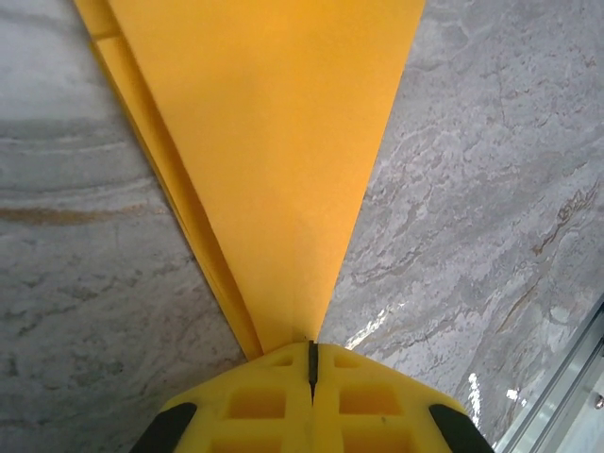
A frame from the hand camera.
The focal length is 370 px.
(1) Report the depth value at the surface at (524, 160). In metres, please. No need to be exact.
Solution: 0.15 metres
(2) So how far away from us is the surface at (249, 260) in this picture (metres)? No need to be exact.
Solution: 0.08 metres
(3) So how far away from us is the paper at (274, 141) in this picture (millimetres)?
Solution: 78 millimetres
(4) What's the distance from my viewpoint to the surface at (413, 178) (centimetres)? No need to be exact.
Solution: 11 centimetres
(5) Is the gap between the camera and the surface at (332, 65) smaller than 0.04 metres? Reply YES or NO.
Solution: NO
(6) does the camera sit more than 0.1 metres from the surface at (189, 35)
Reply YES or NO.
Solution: NO
